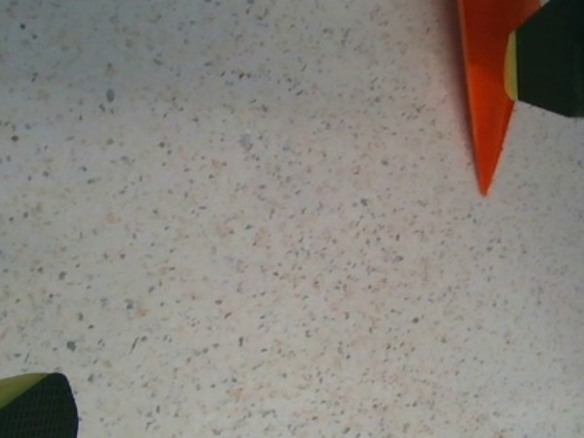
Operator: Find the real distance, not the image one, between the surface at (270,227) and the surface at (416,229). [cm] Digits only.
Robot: 9.1
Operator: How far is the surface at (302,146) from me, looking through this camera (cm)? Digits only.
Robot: 27.3
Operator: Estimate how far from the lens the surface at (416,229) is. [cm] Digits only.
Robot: 30.4
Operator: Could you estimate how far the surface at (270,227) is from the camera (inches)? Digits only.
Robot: 10.4
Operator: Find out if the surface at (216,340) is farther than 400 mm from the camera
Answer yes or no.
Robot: No.
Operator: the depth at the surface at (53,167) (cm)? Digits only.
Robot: 22.3
